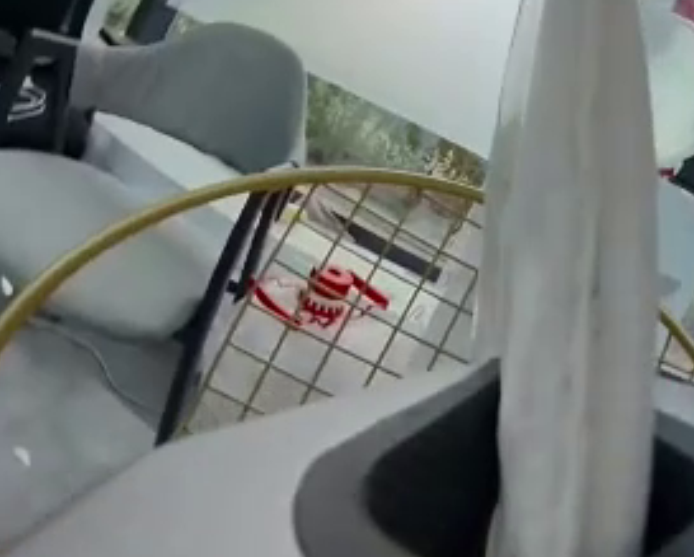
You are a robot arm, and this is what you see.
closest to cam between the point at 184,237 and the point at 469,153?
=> point at 184,237
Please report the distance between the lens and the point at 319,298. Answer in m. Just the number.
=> 0.600
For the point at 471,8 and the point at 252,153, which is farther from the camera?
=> point at 471,8
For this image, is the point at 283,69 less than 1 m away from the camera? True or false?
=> True
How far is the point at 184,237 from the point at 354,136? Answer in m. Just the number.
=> 0.653
